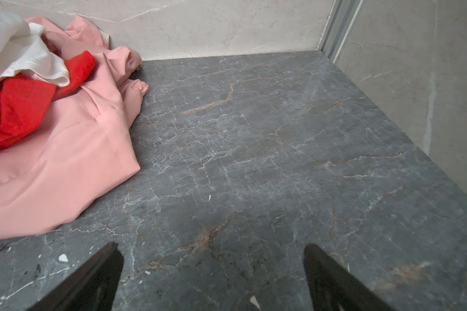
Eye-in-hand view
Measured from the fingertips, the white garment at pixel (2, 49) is twelve inches away.
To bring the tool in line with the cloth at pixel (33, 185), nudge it left.
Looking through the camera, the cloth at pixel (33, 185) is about six inches away.
